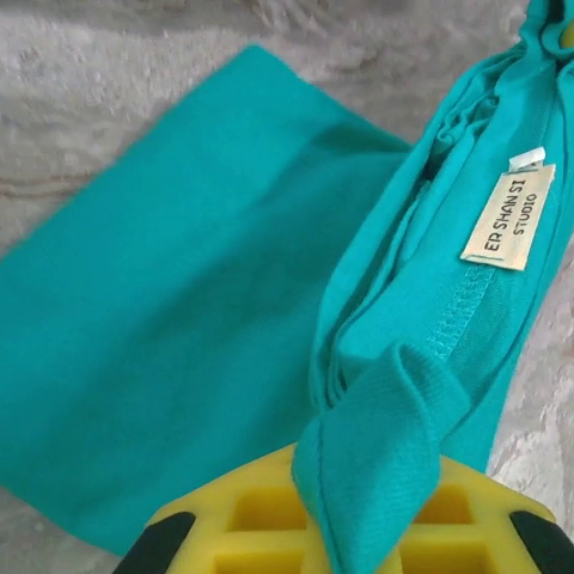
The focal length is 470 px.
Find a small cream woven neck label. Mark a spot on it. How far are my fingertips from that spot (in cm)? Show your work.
Where the fingertips would meet: at (348, 464), depth ≈ 9.3 cm
Small cream woven neck label: at (501, 238), depth ≈ 13.1 cm
Forward = object depth - fingertip depth = 13.1 - 9.3 = 3.8 cm
Right of the fingertips ≈ 4.3 cm
Down from the fingertips ≈ -4.9 cm
Total distance = √(forward² + right² + down²) = √(3.8² + 4.3² + (-4.9)²) = 7.5 cm
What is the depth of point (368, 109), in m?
0.268
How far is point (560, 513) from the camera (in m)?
0.205
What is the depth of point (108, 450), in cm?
15.4
